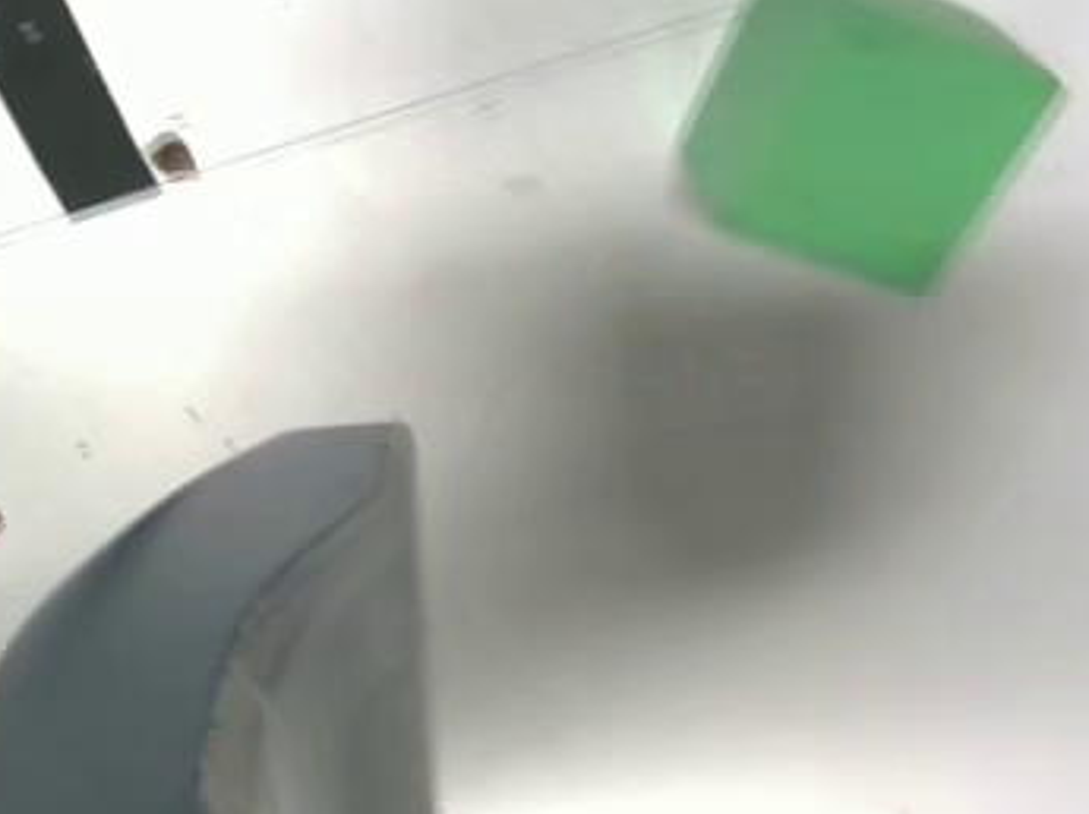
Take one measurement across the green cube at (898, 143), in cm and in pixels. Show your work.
Physical span ≈ 5.5 cm
Opposite edges: (716, 60), (1000, 190)
Apparent span = sqrt((1000 - 716)^2 + (190 - 60)^2) = 312 px
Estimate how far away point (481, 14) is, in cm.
21.9
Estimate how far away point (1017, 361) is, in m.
0.262
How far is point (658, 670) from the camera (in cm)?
32.1
